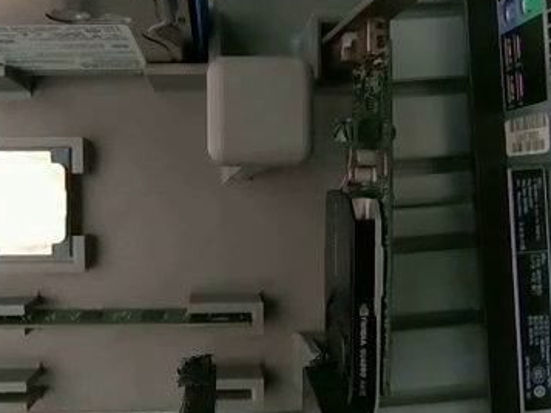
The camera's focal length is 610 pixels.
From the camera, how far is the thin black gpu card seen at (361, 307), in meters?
0.236 m.
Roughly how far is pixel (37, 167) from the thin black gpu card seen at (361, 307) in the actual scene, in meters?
0.161 m.
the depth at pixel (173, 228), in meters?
0.300 m.
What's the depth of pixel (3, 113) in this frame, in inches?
11.4 in.
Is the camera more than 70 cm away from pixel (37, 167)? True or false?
False.
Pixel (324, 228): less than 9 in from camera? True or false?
False.
